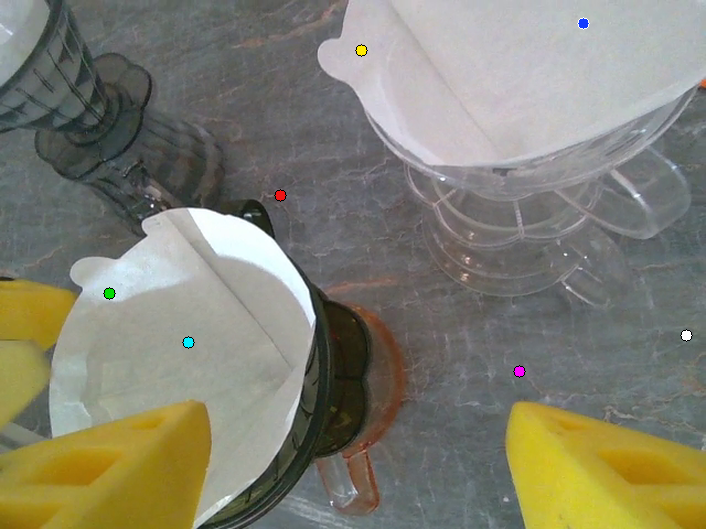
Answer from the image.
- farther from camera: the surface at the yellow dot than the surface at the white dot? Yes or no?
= No
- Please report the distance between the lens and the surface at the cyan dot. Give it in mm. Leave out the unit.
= 181
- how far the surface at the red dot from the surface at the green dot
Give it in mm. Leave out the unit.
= 210
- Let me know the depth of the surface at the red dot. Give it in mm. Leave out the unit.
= 356
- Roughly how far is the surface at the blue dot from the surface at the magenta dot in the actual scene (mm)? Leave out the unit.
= 196
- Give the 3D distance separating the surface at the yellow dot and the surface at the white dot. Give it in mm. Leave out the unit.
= 247
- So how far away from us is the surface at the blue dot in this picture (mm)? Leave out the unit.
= 155
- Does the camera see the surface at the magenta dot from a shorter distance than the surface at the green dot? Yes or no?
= No
